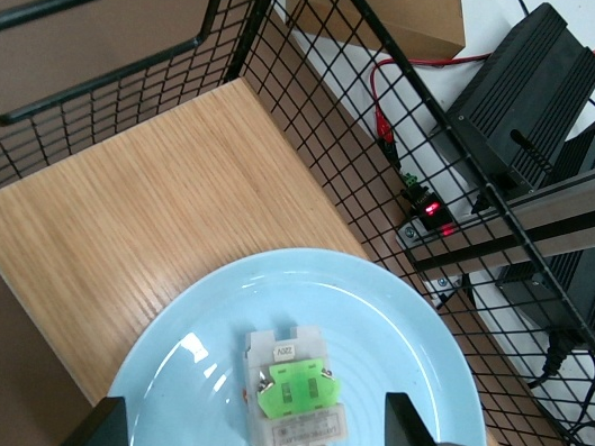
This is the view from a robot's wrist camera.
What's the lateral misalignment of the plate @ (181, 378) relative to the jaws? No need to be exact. left by 4 cm
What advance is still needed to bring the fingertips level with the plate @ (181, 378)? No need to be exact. 3 cm
